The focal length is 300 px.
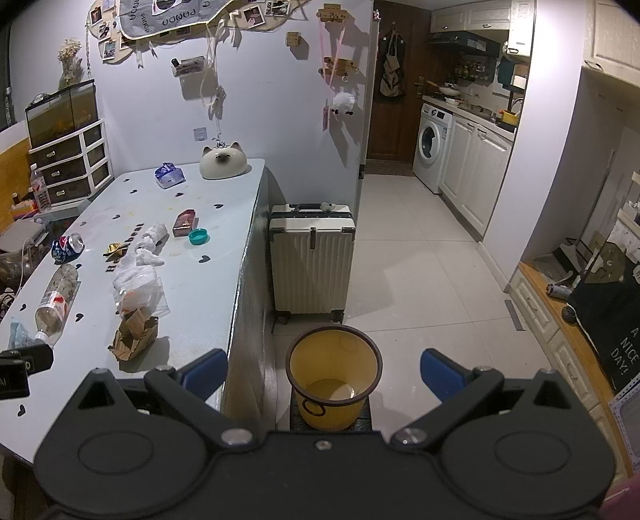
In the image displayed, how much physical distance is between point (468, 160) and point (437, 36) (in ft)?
5.057

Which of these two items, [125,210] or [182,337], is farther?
[125,210]

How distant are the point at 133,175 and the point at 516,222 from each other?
6.910 ft

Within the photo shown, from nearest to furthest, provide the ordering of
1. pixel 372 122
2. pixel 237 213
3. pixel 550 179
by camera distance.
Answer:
pixel 237 213 → pixel 550 179 → pixel 372 122

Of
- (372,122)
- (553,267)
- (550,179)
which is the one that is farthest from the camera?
(372,122)

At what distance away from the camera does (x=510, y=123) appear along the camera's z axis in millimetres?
1510

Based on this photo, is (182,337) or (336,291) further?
(336,291)

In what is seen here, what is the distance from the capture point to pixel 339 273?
4.242ft

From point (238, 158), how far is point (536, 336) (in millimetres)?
1773

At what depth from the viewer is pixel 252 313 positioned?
28.16 inches

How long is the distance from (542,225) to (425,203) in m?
1.289

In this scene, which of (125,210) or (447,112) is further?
(447,112)

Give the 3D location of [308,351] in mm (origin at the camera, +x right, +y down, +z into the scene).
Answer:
(-51, 208, 833)

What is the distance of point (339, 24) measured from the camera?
31.33 inches

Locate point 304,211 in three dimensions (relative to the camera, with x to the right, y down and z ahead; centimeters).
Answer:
(-9.4, -27.9, 123.2)

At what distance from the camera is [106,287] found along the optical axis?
1.799ft

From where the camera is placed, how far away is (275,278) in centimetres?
128.4

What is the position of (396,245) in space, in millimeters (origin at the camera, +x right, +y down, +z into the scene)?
(487, -231, 2028)

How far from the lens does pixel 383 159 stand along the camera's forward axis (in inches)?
129.21

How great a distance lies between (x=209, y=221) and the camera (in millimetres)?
766

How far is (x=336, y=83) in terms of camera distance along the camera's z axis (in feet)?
3.129

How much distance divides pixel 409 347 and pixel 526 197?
44.81 inches

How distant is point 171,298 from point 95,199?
0.786 meters
